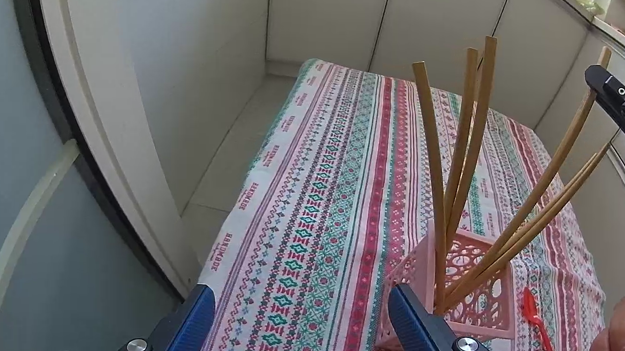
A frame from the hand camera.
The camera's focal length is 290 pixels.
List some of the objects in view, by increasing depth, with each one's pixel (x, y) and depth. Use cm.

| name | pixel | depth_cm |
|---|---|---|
| wooden chopstick | [466, 112] | 14.2 |
| pink plastic basket | [486, 313] | 17.3 |

